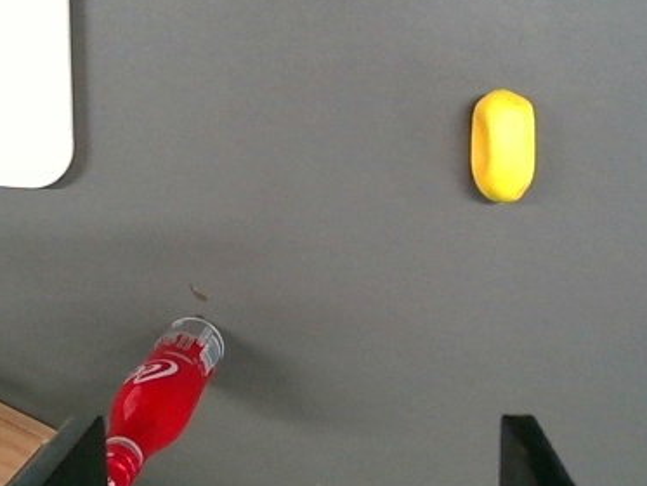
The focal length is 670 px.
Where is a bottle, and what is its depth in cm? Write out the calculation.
Location: (158, 398)
Edges: (122, 389), (187, 423)
Size in pixels = √((187 − 122)² + (423 − 389)²) = 73 px
True size ≈ 4.9 cm
Distance from the camera = focal length × true size / size in pixels = 670 × 4.9 / 73 = 45.0 cm
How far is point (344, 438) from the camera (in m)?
0.575
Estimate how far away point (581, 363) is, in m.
0.553
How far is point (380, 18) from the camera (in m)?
0.502
